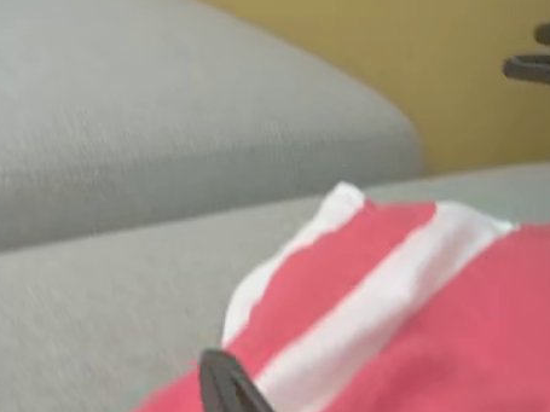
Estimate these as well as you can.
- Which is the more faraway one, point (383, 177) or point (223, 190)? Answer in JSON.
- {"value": "point (383, 177)"}
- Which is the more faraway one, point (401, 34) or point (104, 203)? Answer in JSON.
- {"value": "point (401, 34)"}
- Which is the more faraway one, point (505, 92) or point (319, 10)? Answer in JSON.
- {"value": "point (319, 10)"}
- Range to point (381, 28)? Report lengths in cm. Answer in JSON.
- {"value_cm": 81.5}
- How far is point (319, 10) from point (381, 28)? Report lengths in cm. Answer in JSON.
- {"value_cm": 10.6}
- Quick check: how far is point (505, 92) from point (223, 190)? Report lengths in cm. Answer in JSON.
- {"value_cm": 33.6}
